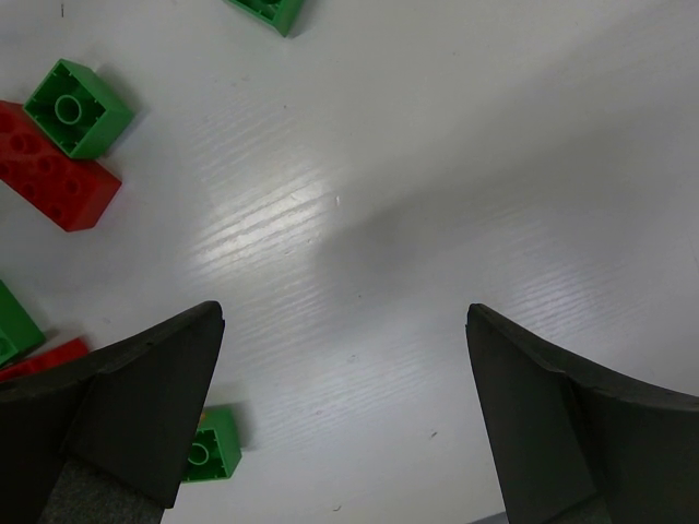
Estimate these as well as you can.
Scanning the photo from its left edge to its right, does the centre come after or before the red long lego seen at (x=69, y=190)? After
Looking at a transparency of this image from the side where it reads correctly, is the red long lego seen at (x=69, y=190) to the right or left? Left
